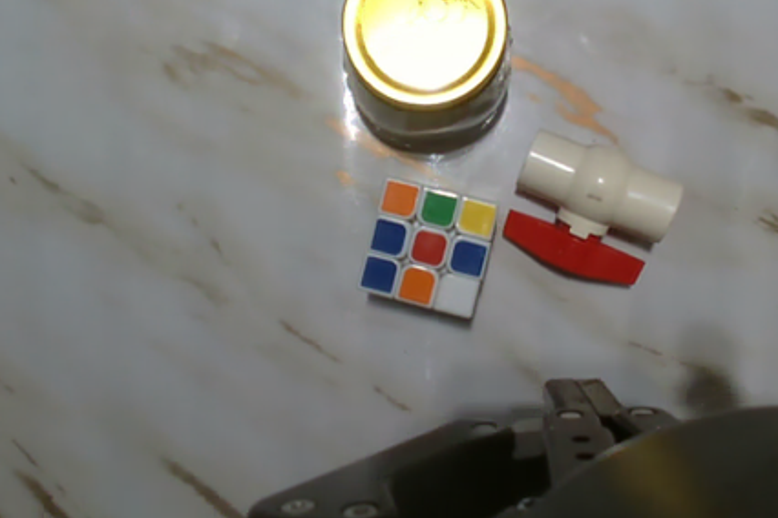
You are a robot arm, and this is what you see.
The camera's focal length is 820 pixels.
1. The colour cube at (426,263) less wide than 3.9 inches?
Yes.
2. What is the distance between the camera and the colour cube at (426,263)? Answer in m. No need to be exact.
About 0.38 meters.
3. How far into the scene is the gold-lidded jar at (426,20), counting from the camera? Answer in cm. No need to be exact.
About 35 centimeters.
